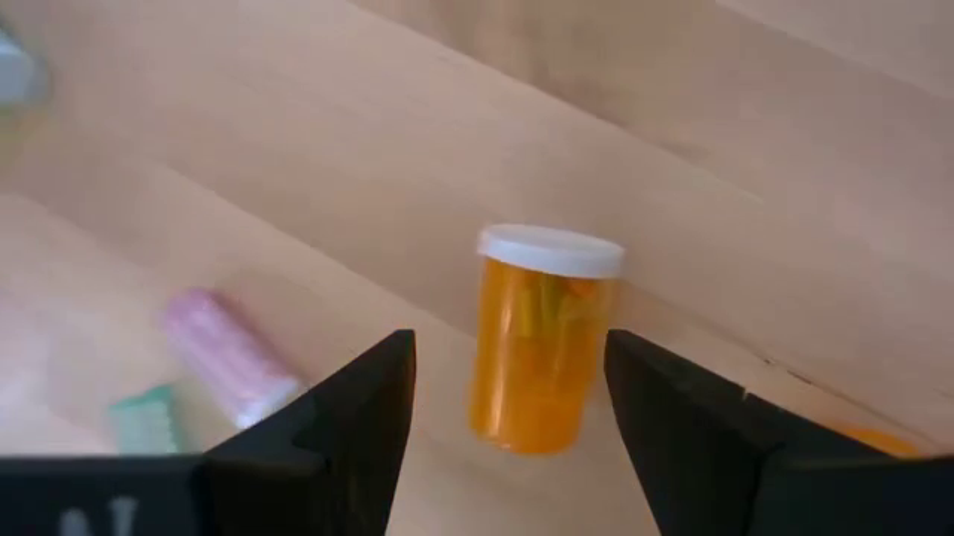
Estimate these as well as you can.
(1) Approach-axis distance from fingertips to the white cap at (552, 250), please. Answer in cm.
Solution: around 3.7 centimetres
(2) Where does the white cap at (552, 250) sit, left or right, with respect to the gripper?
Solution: right
